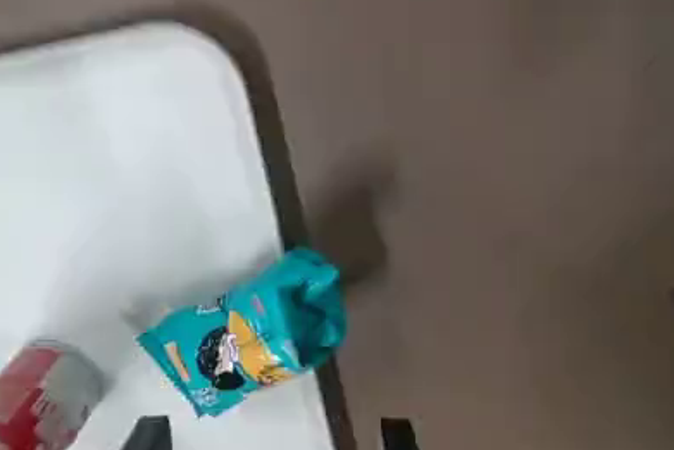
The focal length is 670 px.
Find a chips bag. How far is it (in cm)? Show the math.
Position in the image: (242, 340)
Edges: (230, 289), (278, 383)
Span in the image = sqrt((278 - 230)**2 + (383 - 289)**2) = 106 px
Real span ~ 4.6 cm
Distance from the camera = focal length * real span / span in the image = 670 * 4.6 / 106 = 29.1 cm
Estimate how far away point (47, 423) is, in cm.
32.7
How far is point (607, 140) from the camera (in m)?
0.288
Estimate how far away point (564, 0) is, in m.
0.269
